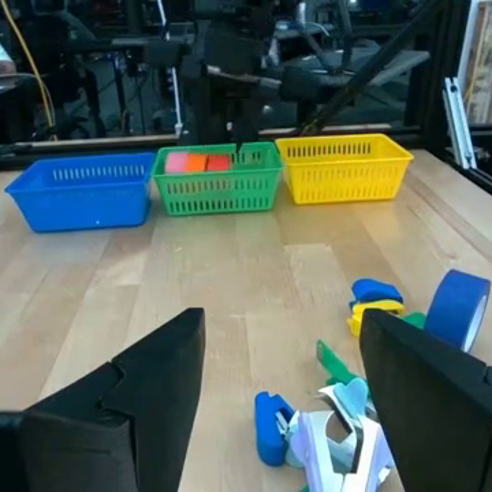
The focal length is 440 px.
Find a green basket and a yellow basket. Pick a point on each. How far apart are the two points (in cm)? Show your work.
Green basket: pixel (238, 190), depth ≈ 50.8 cm
Yellow basket: pixel (347, 168), depth ≈ 51.7 cm
Difference across the image ≈ 13.1 cm
Depth difference = 51.7 - 50.8 = 0.9 cm
Distance = sqrt(difference across the image^2 + depth difference^2) = sqrt(13.1^2 + 0.9^2) = 13.1 cm
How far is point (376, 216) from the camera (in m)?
0.51
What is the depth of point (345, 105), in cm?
69.5
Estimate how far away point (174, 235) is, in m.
0.49
